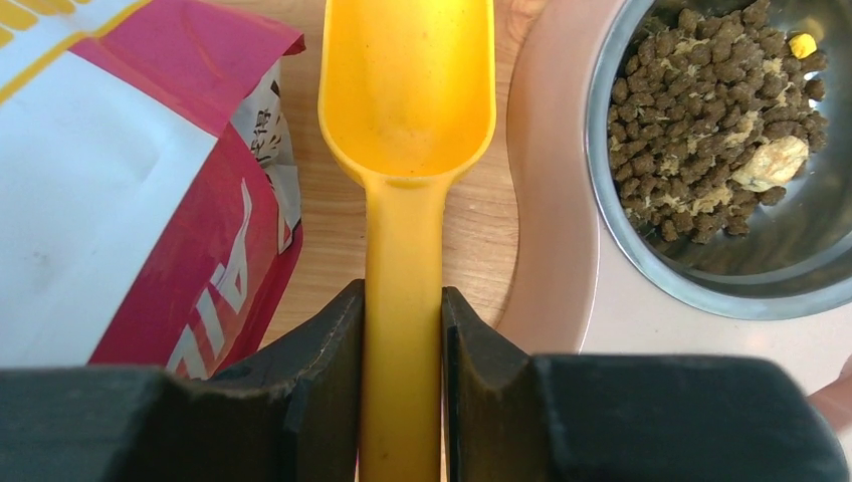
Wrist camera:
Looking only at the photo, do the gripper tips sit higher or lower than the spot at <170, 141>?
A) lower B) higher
A
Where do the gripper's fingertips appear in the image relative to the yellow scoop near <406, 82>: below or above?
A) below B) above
A
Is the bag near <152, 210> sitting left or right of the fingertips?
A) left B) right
A
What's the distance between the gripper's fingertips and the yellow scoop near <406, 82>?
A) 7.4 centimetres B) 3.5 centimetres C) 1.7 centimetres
A
